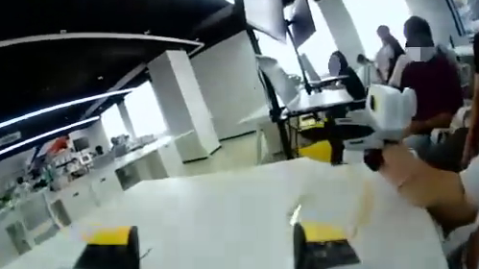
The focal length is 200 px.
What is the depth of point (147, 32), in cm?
327.4
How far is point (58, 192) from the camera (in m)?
1.990
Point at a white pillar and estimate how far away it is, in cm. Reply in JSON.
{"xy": [186, 114], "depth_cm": 463.1}
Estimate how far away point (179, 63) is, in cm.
475.0
